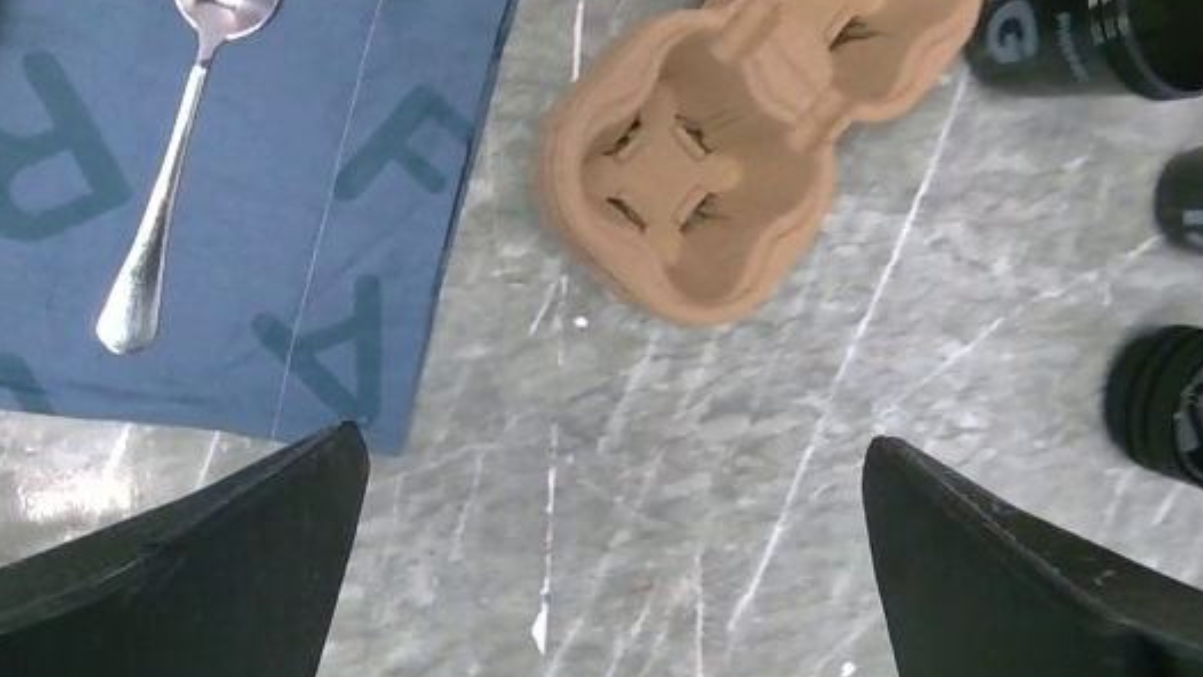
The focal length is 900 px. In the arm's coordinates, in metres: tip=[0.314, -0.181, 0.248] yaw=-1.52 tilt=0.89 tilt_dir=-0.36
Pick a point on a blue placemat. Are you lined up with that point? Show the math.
Blue placemat: at (341, 115)
Going straight down, the gripper lands at: (380, 341)
Offset right in the picture ≈ -0.014 m
Offset up in the picture ≈ 0.087 m
Picture right, in the arm's axes = (cos(yaw), sin(yaw)) = (cos(-1.52), sin(-1.52)) = (0.051, -0.999)
Picture up, in the arm's axes = (-sin(yaw), cos(yaw)) = (0.999, 0.051)
Move = offset right × picture right + offset up × picture up = -0.014 × (0.051, -0.999) + 0.087 × (0.999, 0.051) = (0.086, 0.018) m
Target = tip + move = (0.314, -0.181) + (0.086, 0.018) = (0.400, -0.163) m
Distance to move = √(0.086² + 0.018²) = 0.088 m
Lined up (within 0.02 m)? 0.088 ≥ 0.02, so no
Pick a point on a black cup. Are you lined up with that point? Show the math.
Black cup: at (1103, 24)
Going straight down, the gripper lands at: (380, 341)
Offset right in the picture ≈ 0.279 m
Offset up in the picture ≈ 0.134 m
Picture right, in the arm's axes = (cos(yaw), sin(yaw)) = (cos(-1.52), sin(-1.52)) = (0.051, -0.999)
Picture up, in the arm's axes = (-sin(yaw), cos(yaw)) = (0.999, 0.051)
Move = offset right × picture right + offset up × picture up = 0.279 × (0.051, -0.999) + 0.134 × (0.999, 0.051) = (0.148, -0.272) m
Target = tip + move = (0.314, -0.181) + (0.148, -0.272) = (0.462, -0.453) m
Distance to move = √(0.148² + (-0.272)²) = 0.310 m
Lined up (within 0.02 m)? 0.310 ≥ 0.02, so no
